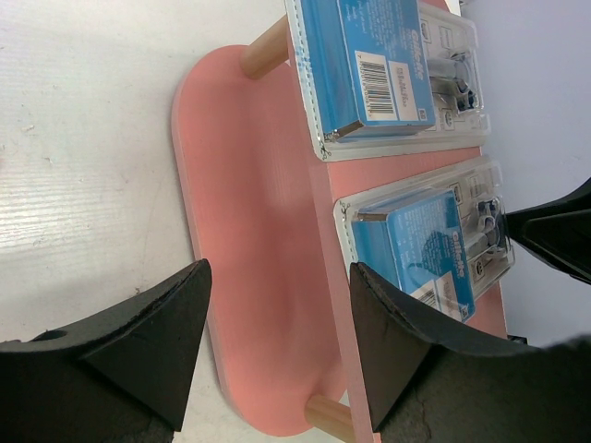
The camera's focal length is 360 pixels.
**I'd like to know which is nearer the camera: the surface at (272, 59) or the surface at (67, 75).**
surface at (67, 75)

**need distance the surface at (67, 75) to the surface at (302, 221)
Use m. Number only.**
0.244

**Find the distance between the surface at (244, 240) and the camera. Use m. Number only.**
0.343

